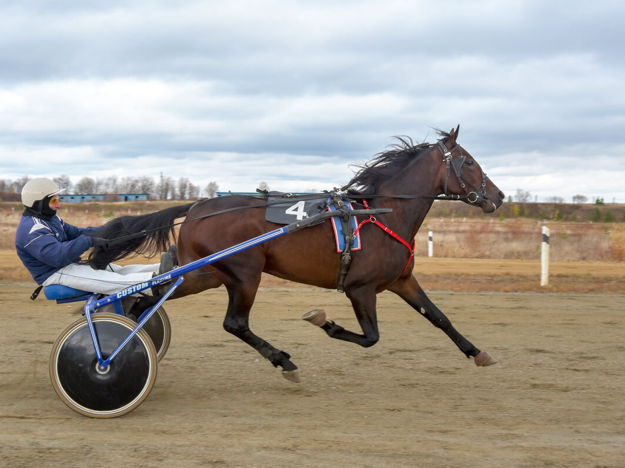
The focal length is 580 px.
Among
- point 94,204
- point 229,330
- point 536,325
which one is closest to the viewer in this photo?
point 229,330

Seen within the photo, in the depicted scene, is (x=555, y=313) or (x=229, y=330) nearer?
(x=229, y=330)

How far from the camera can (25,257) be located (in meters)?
3.93

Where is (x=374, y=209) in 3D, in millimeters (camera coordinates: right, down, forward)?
(477, -190, 4498)

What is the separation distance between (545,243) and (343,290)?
6416 millimetres

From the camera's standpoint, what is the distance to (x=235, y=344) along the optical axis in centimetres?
579

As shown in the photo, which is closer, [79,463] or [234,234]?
[79,463]

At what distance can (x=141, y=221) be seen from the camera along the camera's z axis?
4.74m

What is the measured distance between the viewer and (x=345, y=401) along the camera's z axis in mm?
4115

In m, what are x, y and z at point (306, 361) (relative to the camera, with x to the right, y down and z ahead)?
(-0.06, 1.15, 5.22)

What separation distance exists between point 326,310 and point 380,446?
4.29 metres

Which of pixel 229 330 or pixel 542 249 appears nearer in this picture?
pixel 229 330

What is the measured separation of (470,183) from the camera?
4.87 m

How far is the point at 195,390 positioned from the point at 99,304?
1005mm

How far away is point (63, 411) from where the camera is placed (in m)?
3.80

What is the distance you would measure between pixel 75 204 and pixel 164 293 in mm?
39896

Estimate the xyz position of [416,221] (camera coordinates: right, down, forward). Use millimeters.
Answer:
(850, -100, 4740)

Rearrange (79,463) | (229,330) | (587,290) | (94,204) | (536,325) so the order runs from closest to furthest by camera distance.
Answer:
(79,463) → (229,330) → (536,325) → (587,290) → (94,204)

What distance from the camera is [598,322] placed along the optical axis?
693 centimetres

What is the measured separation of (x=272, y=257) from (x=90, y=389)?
1.60 metres

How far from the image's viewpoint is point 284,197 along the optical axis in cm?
471

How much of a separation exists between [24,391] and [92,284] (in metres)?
1.04

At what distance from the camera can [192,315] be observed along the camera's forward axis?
711 cm
